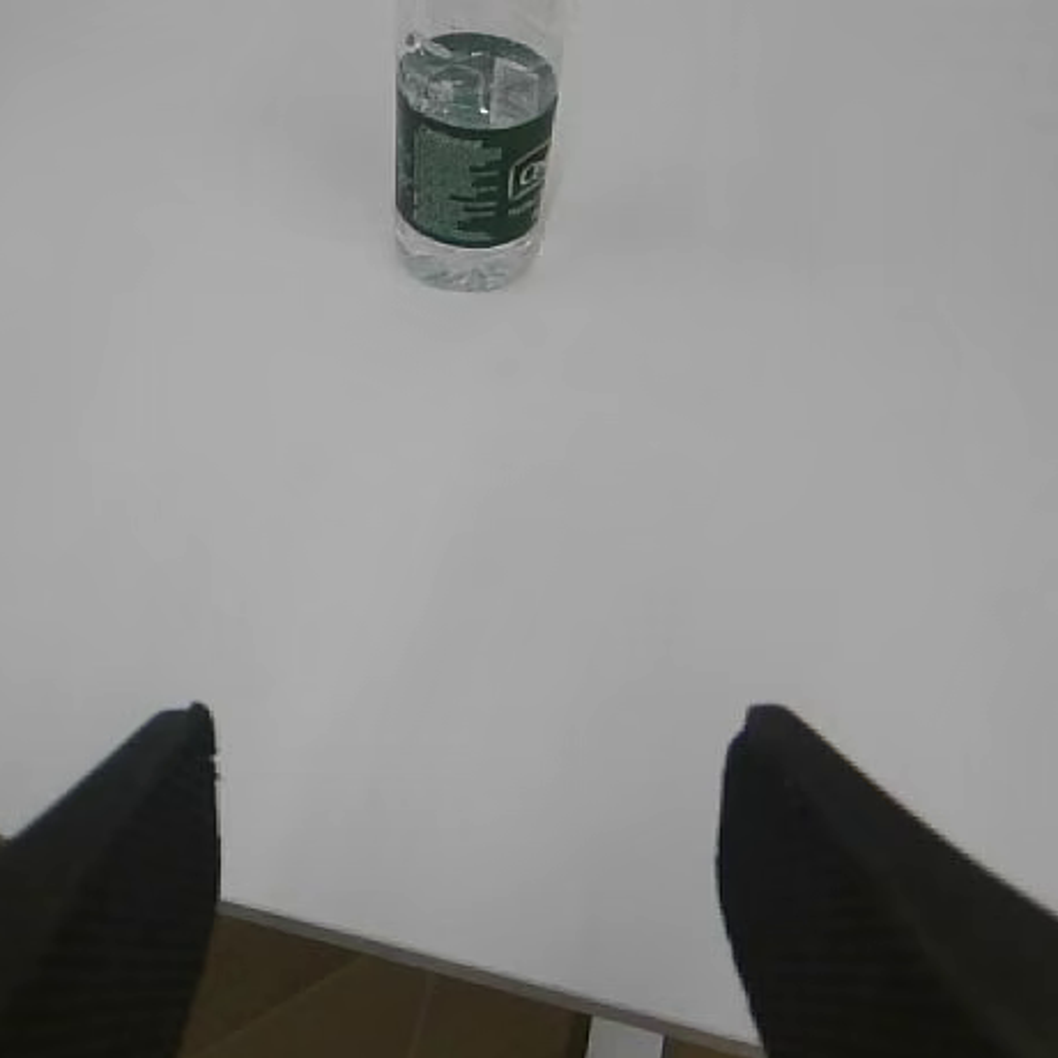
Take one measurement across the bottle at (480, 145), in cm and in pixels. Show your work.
Physical size ≈ 5.9 cm
Opposite edges: (397, 144), (553, 146)
Apparent size = sqrt((553 - 397)^2 + (146 - 144)^2) = 156 px
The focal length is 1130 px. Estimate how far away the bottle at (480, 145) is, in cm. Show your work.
Depth = focal length * physical size / apparent size = 1130 * 5.9 / 156 = 42.7 cm
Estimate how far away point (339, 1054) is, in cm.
102.4
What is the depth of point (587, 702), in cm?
36.5
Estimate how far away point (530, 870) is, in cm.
33.3
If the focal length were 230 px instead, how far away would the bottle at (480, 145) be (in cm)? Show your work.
Depth = focal length * physical size / apparent size = 230 * 5.9 / 156 = 8.7 cm
